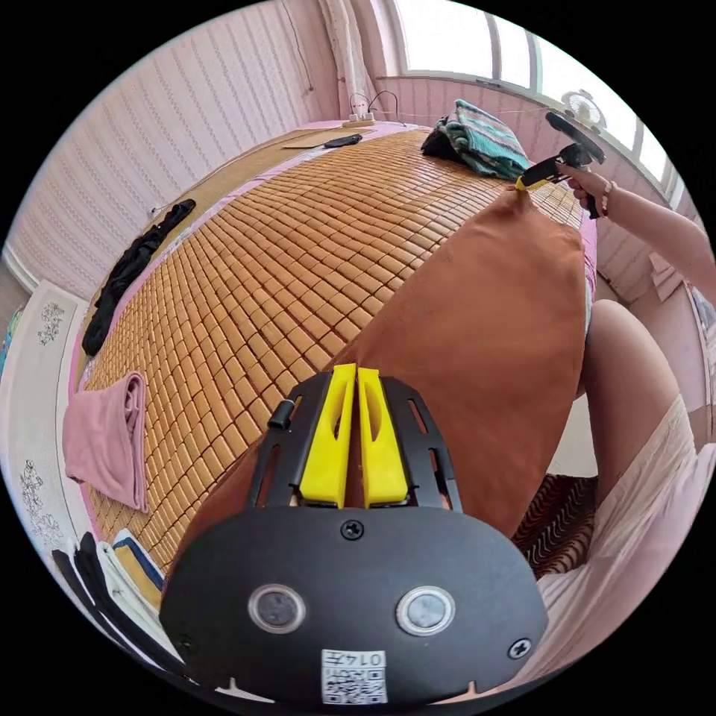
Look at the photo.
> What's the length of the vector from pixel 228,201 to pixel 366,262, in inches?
24.2 inches
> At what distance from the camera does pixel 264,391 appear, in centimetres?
Pixel 264,391 sits about 23.3 centimetres away.
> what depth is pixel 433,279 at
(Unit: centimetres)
Maybe 23.9 centimetres.
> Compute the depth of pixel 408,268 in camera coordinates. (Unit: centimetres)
I'd say 27.1 centimetres.
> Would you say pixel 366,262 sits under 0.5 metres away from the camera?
Yes
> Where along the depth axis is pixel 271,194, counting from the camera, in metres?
That's 0.429 metres.
